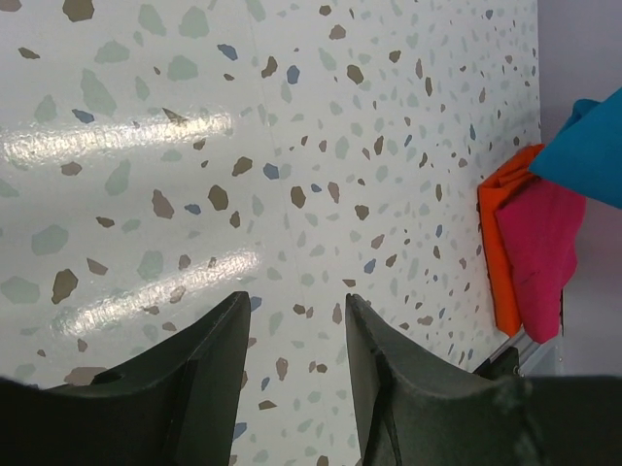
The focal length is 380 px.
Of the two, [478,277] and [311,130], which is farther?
[478,277]

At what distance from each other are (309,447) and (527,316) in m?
0.356

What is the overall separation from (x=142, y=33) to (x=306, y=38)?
13.1cm

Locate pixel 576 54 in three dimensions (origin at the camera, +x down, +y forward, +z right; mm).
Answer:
(-277, 571, 396)

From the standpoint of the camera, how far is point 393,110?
38.3 cm

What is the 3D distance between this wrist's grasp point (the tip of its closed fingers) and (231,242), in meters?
0.149

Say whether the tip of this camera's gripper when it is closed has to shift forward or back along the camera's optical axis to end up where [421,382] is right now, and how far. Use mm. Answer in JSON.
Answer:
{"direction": "back", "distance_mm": 82}

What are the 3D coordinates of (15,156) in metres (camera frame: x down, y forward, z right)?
(-0.043, 0.201, -0.162)

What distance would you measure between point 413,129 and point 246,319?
1.081ft

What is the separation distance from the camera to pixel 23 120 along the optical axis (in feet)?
0.664

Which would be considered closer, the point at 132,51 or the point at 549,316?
the point at 132,51

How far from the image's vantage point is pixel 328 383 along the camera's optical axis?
36.0cm

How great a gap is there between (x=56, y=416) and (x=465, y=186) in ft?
1.624

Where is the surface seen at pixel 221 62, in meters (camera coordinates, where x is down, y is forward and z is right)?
(-0.123, 0.268, -0.068)

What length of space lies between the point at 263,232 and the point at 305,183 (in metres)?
0.057

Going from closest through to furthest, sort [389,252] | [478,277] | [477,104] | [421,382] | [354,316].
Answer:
[421,382] → [354,316] → [389,252] → [477,104] → [478,277]

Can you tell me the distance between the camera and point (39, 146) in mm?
207

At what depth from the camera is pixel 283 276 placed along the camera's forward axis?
31.7 centimetres

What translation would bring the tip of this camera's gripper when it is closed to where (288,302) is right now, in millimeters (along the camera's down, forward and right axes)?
(32, 174, -17)

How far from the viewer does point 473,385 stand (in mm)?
62

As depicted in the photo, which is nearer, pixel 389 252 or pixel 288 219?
pixel 288 219

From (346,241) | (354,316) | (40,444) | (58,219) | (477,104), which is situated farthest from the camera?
(477,104)

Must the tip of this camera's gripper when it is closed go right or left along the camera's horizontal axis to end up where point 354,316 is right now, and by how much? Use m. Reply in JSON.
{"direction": "right", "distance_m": 0.020}

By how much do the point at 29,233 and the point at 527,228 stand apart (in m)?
0.509

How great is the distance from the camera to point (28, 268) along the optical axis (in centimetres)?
20.9

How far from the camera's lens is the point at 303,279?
331 mm

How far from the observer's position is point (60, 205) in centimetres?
21.6
